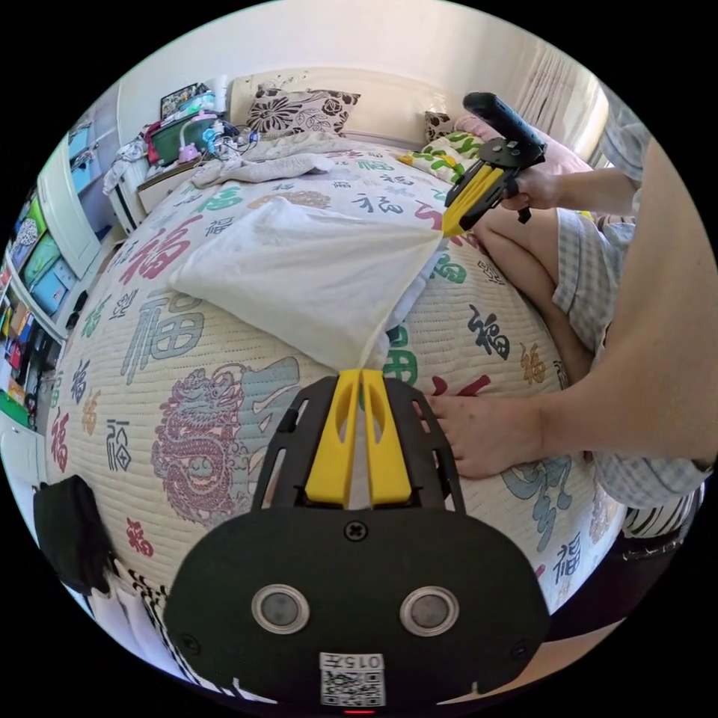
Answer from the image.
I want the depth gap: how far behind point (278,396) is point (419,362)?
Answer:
4.6 centimeters
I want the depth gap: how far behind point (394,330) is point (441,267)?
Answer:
6.0 centimeters
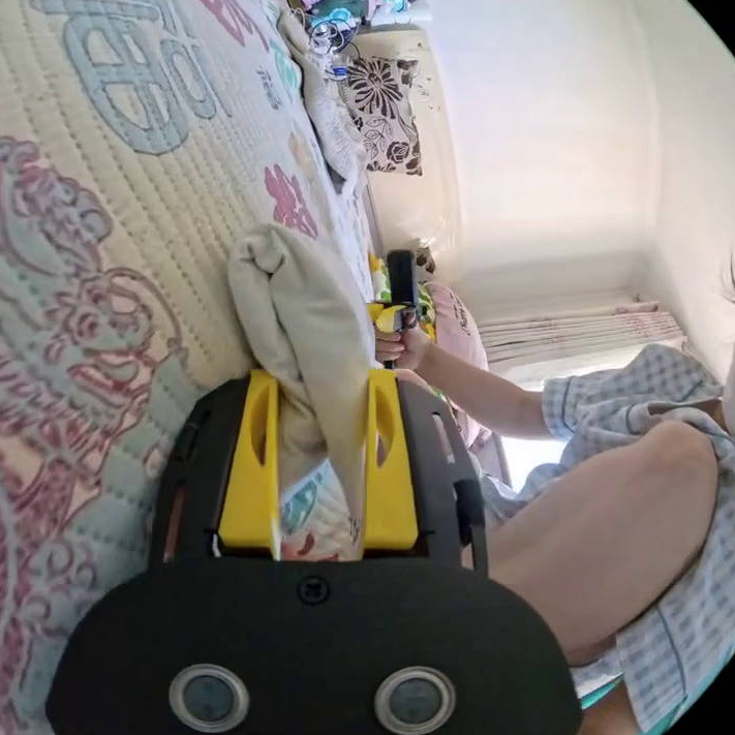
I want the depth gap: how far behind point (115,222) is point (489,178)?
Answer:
145.9 centimeters
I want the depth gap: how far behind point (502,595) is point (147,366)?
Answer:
2.4 centimeters
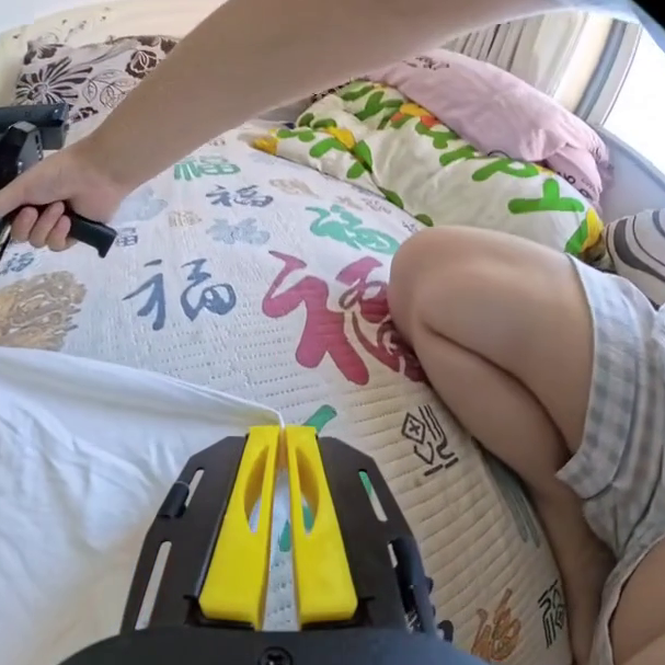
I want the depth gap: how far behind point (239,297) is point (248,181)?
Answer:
24.7 centimeters
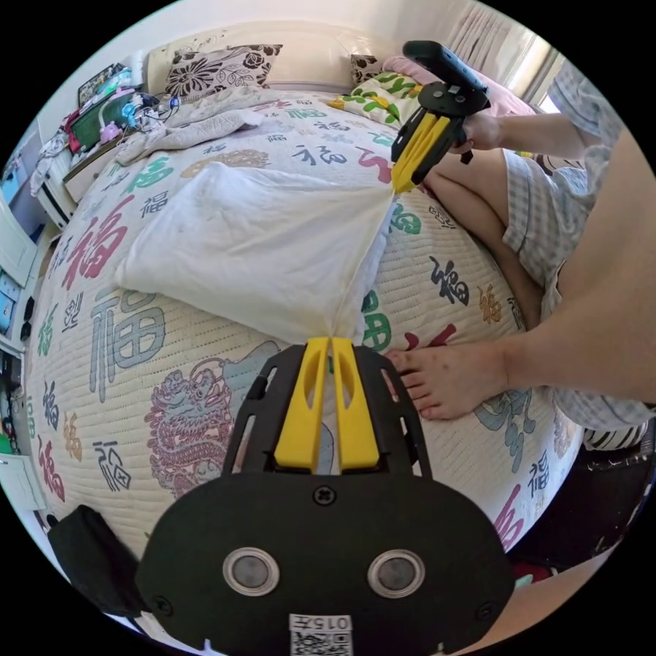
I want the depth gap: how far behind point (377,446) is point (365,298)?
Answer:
16.8 centimeters
